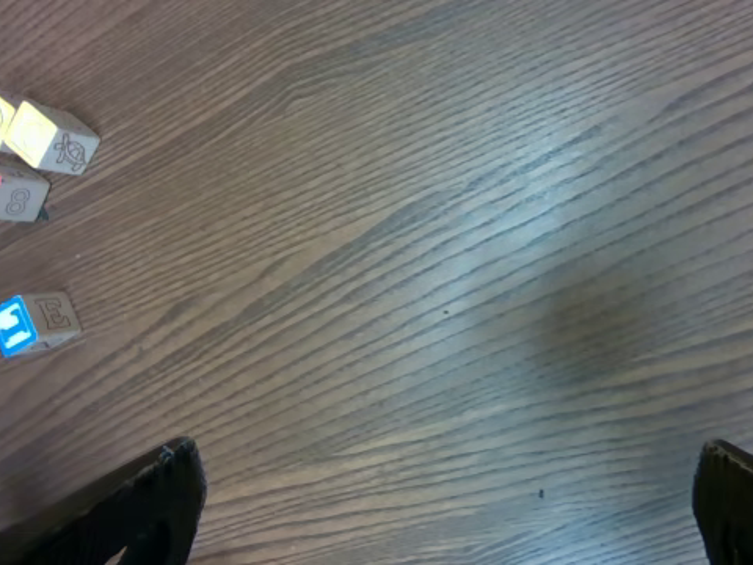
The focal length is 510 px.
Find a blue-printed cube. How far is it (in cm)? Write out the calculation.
Position in the image: (33, 322)
Edge pixels: (22, 295), (44, 348)
Size in pixels = √((44 - 22)² + (348 - 295)²) = 57 px
Actual size ≈ 3.6 cm
Depth = focal length · actual size / size in pixels = 510 · 3.6 / 57 = 32.2 cm
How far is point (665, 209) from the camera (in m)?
0.255
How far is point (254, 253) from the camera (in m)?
0.305
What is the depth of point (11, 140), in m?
0.302
